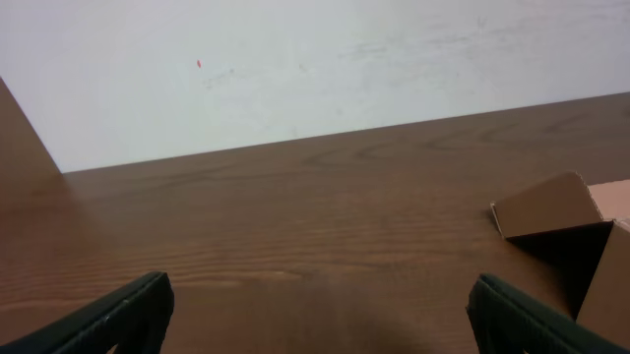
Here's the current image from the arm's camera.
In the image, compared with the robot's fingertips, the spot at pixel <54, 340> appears lower.
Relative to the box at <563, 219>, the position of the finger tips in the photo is lower.
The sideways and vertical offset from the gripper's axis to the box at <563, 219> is 0.188 metres right and 0.063 metres down.
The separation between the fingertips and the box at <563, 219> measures 0.238 metres.
